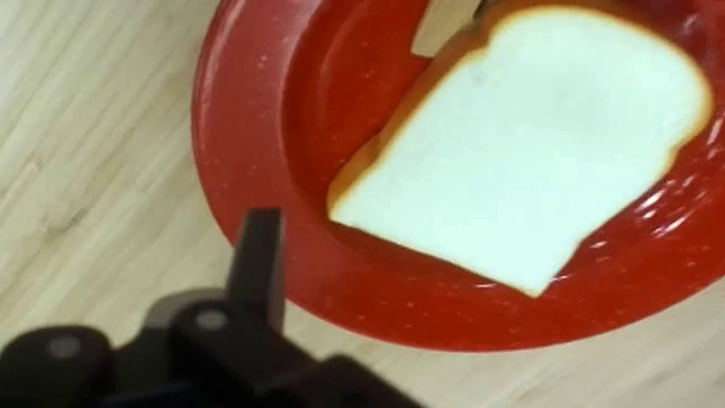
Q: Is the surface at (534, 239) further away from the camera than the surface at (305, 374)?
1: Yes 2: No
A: 1
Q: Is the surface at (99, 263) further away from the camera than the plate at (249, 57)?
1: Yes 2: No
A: 1
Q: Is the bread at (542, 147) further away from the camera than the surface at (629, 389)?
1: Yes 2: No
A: 2
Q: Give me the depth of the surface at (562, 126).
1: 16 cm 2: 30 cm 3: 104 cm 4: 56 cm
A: 2
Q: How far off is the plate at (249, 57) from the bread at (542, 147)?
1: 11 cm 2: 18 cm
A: 1
